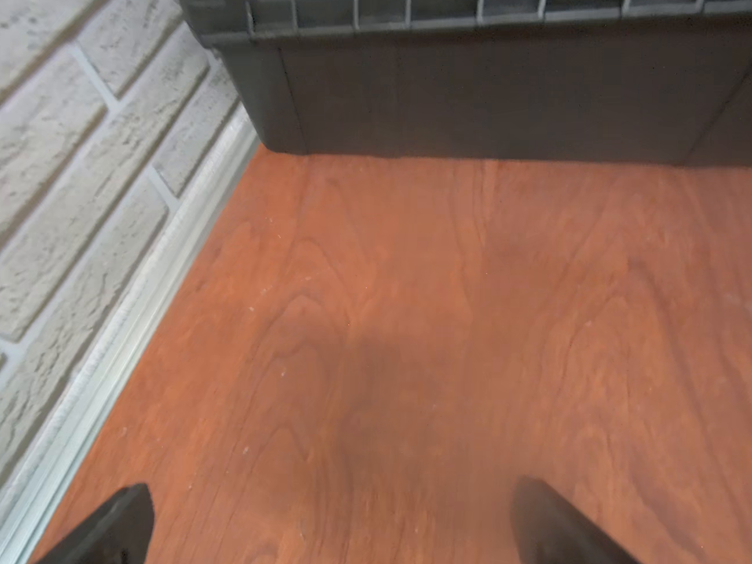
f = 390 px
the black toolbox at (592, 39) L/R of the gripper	right
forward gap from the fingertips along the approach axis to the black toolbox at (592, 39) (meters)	0.15
